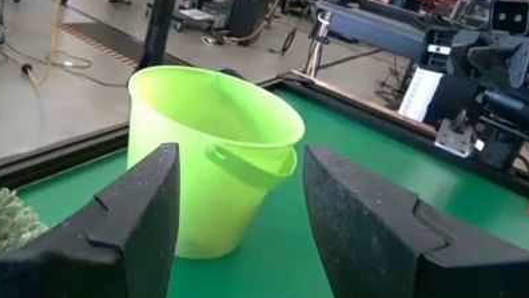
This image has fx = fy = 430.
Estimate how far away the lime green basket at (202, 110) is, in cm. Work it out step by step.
True span ~ 17.1 cm
Edge pixels: (216, 72), (216, 257)
Apparent span = 257 - 72 = 185 px
Depth = focal length * true span / apparent span = 430 * 17.1 / 185 = 39.7 cm
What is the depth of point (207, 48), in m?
4.385
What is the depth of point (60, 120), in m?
2.292
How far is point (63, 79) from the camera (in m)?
2.811
